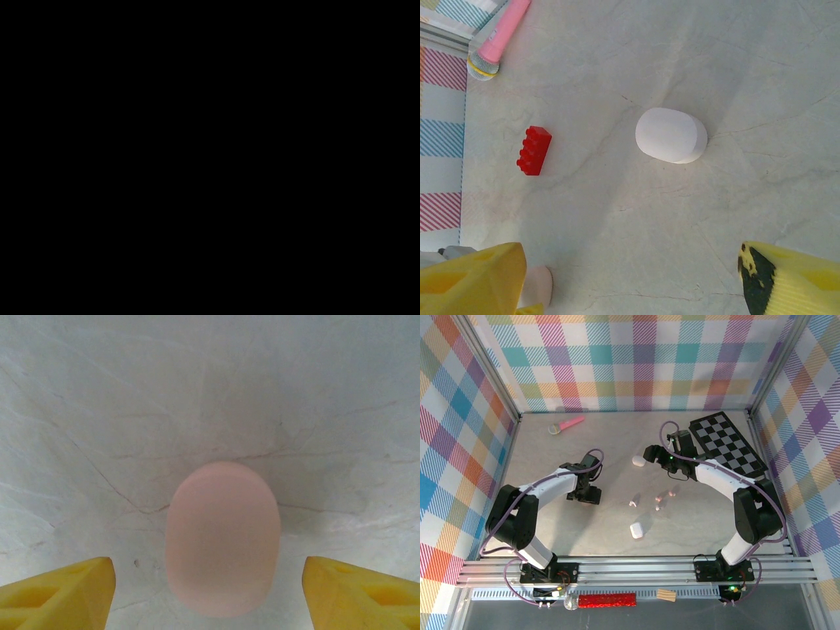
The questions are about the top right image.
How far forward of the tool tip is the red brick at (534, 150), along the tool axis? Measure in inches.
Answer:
9.9
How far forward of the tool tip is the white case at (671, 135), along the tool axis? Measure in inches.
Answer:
4.6
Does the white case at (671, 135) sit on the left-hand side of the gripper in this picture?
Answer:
No
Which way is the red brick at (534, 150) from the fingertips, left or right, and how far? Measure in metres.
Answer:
left 0.129
